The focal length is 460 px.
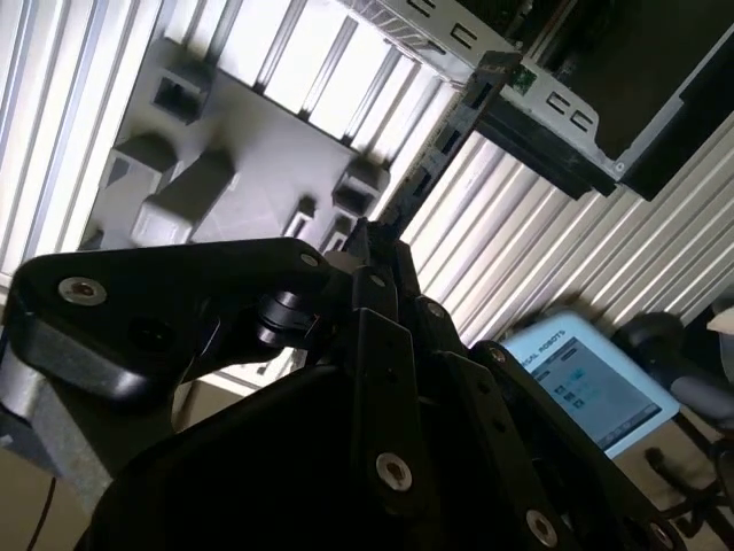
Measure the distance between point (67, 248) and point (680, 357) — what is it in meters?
0.598

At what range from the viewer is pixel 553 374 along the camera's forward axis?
46.8cm

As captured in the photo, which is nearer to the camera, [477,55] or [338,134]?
[477,55]

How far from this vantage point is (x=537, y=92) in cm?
20.3

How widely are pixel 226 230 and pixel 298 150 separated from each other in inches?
3.73

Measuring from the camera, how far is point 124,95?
34.7 cm

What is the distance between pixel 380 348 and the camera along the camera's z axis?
0.288 ft

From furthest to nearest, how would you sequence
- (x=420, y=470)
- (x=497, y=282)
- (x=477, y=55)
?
(x=497, y=282), (x=477, y=55), (x=420, y=470)

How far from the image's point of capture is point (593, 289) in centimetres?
45.4

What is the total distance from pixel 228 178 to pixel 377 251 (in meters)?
0.255

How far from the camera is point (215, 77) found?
0.341m

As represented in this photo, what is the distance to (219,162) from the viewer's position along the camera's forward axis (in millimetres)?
369

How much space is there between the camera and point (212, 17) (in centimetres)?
32.7

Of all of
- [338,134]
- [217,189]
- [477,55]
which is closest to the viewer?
[477,55]

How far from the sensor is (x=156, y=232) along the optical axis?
25.0 centimetres

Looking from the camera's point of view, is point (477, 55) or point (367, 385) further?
point (477, 55)

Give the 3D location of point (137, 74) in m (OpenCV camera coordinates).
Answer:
(-0.173, -0.152, 0.340)

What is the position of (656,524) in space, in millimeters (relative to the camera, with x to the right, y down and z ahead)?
(52, 45, 80)

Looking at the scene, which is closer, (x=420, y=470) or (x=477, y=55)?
(x=420, y=470)

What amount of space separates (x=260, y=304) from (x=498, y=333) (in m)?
0.407

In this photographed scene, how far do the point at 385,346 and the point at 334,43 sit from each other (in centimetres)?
31.4

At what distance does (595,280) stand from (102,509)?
0.475 meters

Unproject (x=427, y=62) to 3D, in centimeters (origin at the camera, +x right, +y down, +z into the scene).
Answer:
(4.1, -14.2, 30.1)
